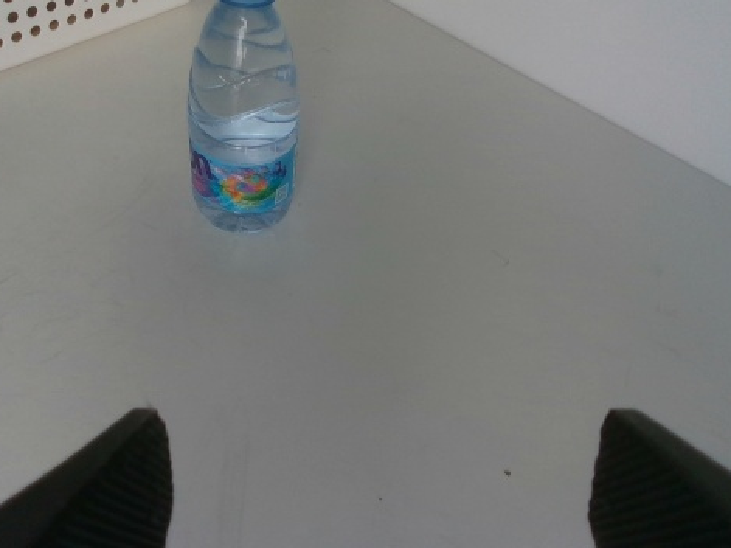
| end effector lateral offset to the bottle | left by 6.5 cm |
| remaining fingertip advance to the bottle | 29.3 cm |
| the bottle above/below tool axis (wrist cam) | up by 3.7 cm |
